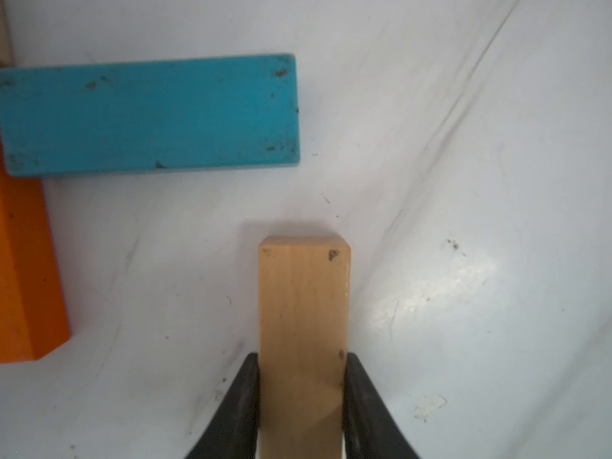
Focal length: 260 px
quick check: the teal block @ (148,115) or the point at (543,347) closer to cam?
The teal block @ (148,115).
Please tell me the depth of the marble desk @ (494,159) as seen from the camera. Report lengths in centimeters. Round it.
Roughly 9 centimeters.
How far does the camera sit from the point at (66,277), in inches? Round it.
Roughly 4 inches.
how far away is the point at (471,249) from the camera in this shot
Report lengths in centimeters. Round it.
Roughly 10 centimeters.
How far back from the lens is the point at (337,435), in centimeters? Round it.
Roughly 8 centimeters.
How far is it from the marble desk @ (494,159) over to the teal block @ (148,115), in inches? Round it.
Roughly 4 inches.
